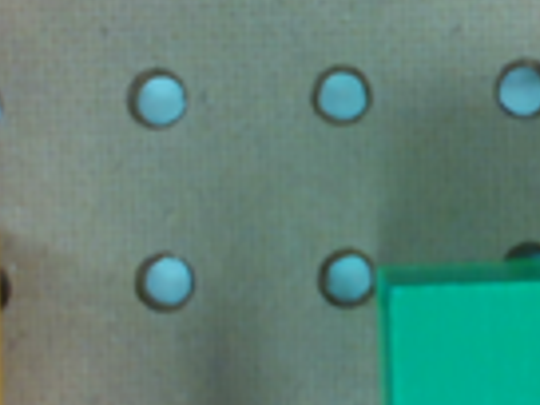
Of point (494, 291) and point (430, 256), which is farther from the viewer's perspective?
point (430, 256)

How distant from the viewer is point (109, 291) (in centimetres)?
16.9

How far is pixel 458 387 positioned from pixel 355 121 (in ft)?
0.146

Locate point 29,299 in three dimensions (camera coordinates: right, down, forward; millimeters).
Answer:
(-33, 13, 170)

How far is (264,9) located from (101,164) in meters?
0.031

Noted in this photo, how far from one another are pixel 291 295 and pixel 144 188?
25 mm

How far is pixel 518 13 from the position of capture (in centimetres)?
16.5

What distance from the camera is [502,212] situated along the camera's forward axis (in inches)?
6.55

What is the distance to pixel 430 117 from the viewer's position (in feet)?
0.545

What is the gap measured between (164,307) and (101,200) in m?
0.017

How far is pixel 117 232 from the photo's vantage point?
0.169 meters

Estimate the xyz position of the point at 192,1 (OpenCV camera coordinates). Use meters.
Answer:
(-0.011, -0.027, 0.167)

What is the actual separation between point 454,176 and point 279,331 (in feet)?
0.106

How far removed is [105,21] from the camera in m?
0.168

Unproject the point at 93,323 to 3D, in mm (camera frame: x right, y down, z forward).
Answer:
(-24, 17, 170)

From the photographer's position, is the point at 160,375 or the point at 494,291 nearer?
the point at 494,291

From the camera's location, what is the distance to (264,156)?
0.167 m

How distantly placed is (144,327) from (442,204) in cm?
4.4

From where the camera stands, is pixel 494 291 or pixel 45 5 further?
pixel 45 5

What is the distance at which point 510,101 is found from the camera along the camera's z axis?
0.168 m

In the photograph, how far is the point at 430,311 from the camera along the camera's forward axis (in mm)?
138
